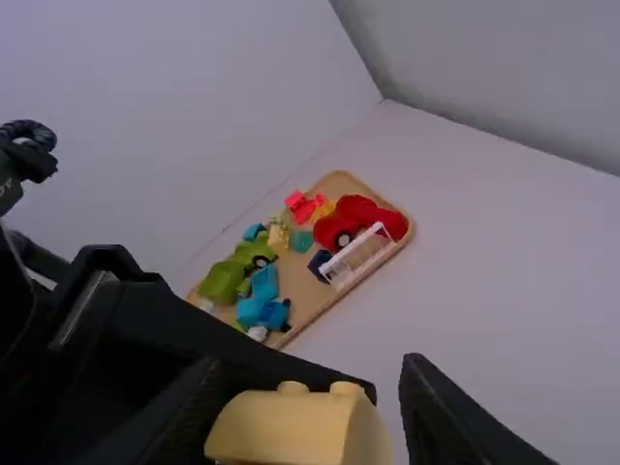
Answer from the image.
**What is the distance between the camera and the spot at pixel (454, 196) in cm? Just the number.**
48.5

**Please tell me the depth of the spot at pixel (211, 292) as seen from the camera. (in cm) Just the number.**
59.2

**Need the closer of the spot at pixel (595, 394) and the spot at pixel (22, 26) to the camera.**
spot at pixel (595, 394)

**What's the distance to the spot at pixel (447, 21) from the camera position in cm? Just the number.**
47.7

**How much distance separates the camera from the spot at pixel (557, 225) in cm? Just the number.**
37.5

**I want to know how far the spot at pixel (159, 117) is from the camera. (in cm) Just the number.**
68.6

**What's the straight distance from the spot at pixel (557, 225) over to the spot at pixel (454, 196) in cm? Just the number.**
13.2

